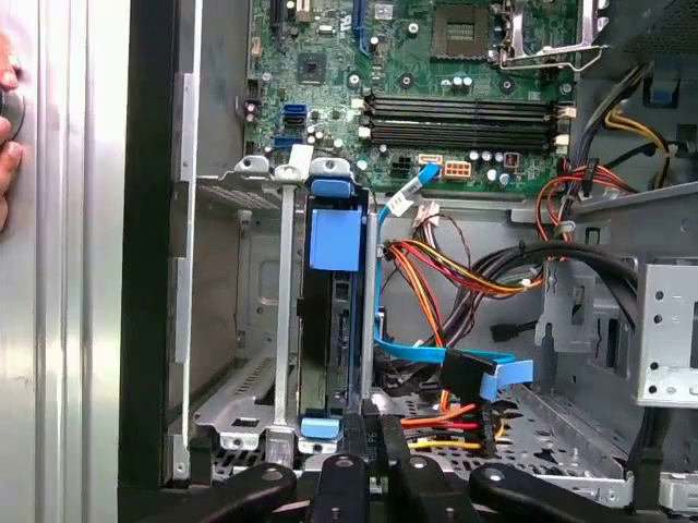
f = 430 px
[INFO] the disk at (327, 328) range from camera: 19 cm
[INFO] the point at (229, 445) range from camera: 19 cm
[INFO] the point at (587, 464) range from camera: 21 cm
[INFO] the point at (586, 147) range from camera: 31 cm
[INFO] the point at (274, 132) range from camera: 32 cm
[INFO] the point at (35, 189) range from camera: 35 cm
